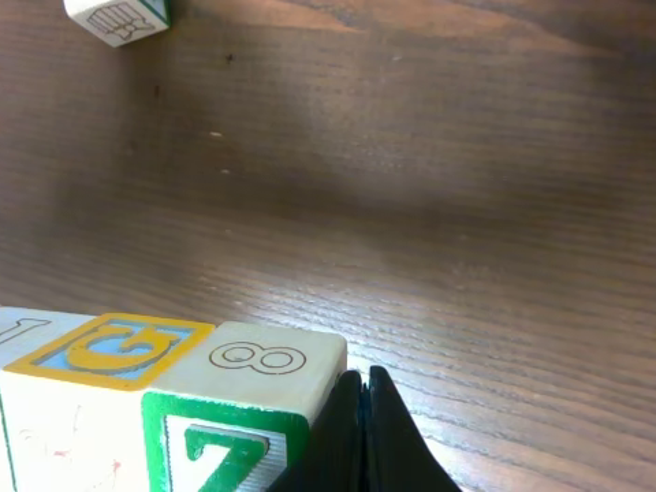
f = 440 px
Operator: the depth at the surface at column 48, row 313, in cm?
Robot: 11.5 centimetres.
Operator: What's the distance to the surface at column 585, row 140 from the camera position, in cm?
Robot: 16.4 centimetres.
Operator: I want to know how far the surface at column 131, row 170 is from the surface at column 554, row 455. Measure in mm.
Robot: 215 millimetres.
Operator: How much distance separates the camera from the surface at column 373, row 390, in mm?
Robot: 80 millimetres.
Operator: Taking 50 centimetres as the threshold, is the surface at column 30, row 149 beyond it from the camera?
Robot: No.
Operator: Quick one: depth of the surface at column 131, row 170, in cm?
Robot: 21.0 centimetres.
